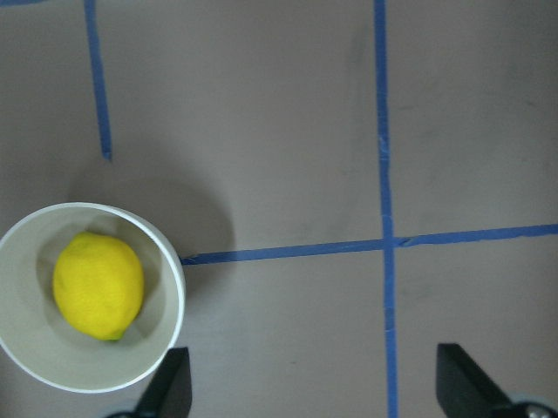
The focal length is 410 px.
what depth is point column 268, row 288 at
=> 37.9 cm.
What distance separates point column 268, row 288 from point column 286, row 98?
=> 17.3 cm.
Estimate depth: point column 286, row 98.
=> 35.1 cm.
Tell me how far it is between point column 19, row 22 and point column 485, row 151.
=> 41.7 cm.
how about point column 19, row 22, is it farther than 20 cm from the camera
=> Yep.
